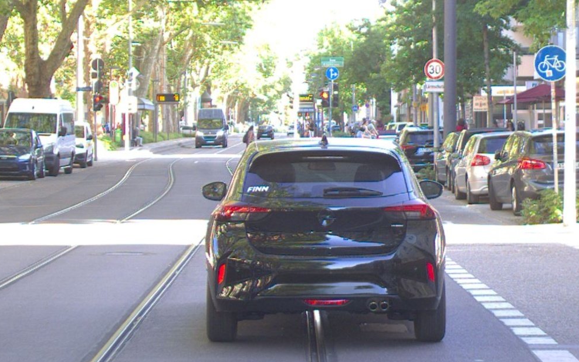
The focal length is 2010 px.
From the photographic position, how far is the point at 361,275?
1331cm

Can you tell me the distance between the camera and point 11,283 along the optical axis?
20.0 meters

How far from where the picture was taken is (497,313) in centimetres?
1649

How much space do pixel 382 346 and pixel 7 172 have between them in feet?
134

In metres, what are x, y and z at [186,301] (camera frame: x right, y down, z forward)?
(-0.91, 1.06, 17.87)

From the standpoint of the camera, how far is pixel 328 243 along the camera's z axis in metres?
13.4

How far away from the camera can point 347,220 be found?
13393 mm

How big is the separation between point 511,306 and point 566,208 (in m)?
17.4

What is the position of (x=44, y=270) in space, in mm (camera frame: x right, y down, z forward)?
(-2652, 967, 21884)

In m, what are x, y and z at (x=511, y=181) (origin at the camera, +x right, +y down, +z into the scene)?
(4.30, 0.00, 38.81)

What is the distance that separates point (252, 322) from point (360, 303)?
855 mm

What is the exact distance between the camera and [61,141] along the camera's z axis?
66.9m

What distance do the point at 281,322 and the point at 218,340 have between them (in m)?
0.62

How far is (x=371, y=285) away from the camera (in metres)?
13.3

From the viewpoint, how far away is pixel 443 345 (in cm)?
1377

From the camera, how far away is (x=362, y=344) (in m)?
14.2
